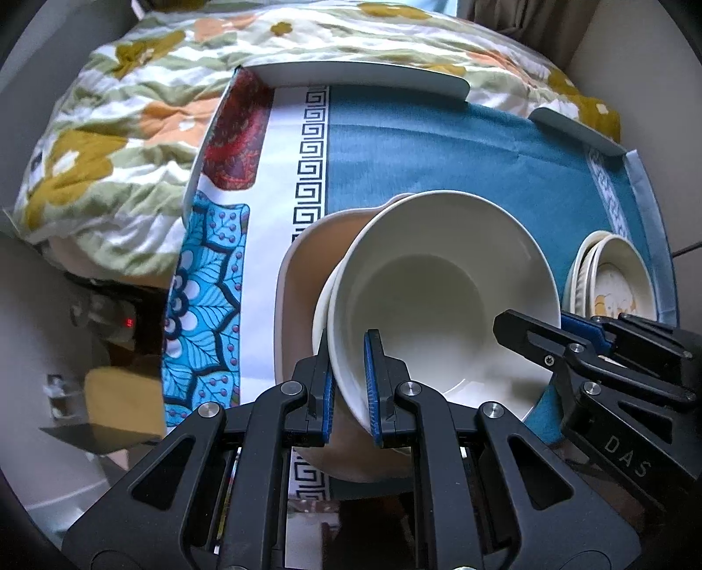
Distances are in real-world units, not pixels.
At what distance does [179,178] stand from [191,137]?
0.127 meters

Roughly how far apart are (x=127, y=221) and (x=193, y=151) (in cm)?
18.6

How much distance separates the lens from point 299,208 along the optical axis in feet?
0.696

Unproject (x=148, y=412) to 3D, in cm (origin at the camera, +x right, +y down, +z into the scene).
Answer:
(-45.0, 31.6, 40.9)

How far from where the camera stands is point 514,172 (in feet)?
0.805

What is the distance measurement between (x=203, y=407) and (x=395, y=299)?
106mm

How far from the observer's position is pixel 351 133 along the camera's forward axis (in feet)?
0.787

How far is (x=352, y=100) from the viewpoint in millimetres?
252

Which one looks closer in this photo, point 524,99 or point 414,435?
point 414,435

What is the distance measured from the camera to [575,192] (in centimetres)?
25.2

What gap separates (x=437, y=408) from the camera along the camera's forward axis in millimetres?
67

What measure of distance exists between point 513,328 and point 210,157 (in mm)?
242

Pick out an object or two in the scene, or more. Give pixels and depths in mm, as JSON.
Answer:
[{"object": "large cream bowl", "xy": [443, 281], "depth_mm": 145}, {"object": "floor", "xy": [146, 359], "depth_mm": 715}, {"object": "tan dish", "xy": [303, 281], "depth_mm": 139}]

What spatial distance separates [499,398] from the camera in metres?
0.115

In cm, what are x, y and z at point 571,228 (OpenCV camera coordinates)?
(25.5, -4.8, 23.3)

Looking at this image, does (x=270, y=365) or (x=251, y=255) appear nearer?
(x=270, y=365)

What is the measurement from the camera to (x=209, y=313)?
0.182 metres

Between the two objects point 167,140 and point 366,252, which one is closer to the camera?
point 366,252
